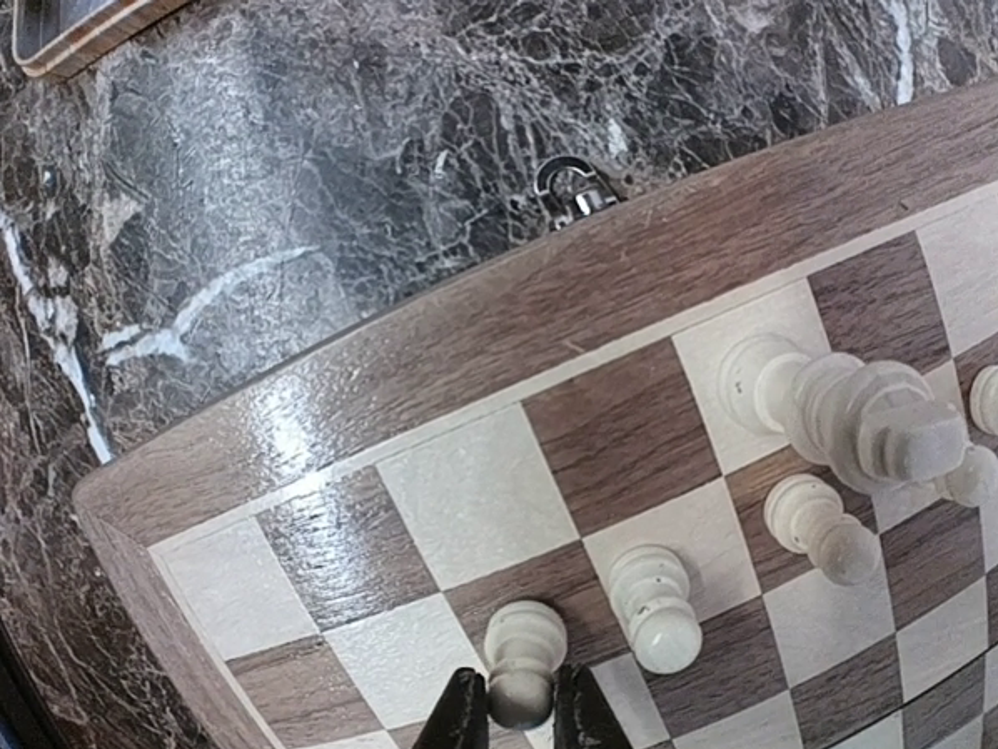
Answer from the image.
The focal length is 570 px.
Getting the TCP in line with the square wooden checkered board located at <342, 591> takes 3.8cm to the left and 0.2cm up.
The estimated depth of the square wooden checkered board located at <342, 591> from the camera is 11.3cm.
